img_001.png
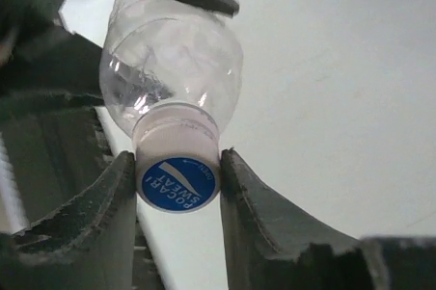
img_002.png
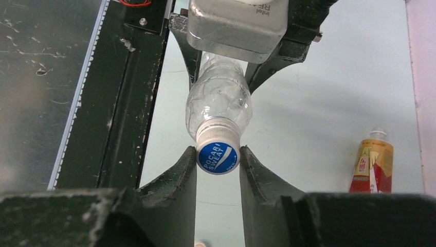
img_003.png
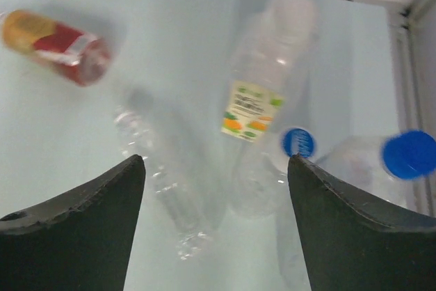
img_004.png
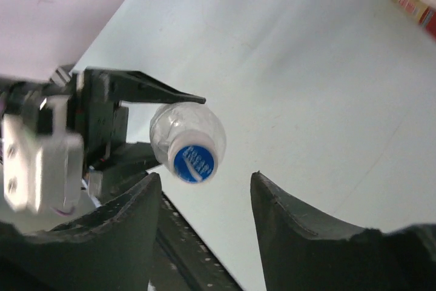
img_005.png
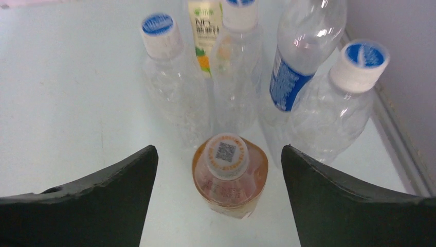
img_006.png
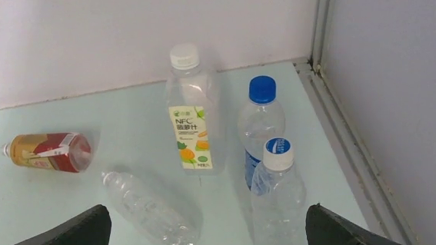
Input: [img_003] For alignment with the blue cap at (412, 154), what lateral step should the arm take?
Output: Right by 124mm
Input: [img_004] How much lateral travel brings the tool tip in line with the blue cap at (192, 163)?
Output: Left by 7mm
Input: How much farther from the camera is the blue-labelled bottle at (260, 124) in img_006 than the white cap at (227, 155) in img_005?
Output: 227mm
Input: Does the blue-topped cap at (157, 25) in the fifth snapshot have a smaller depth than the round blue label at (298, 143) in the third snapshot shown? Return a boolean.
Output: True
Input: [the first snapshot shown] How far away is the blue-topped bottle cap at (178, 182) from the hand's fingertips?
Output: 17mm
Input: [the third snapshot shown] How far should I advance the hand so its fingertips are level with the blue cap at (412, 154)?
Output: 23mm
